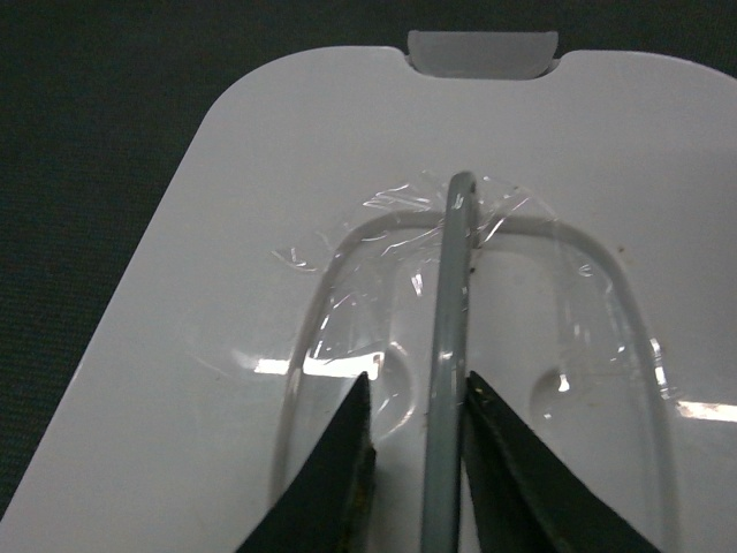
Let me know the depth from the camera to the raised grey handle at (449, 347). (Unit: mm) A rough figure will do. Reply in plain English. About 88 millimetres from the camera.
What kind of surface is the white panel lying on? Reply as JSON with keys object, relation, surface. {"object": "white panel", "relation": "on", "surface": "dark surface"}
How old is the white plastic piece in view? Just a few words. Can't tell from the photo.
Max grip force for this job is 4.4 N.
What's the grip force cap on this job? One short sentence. The grip force cap is 4.4 N.
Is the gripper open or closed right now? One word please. Open
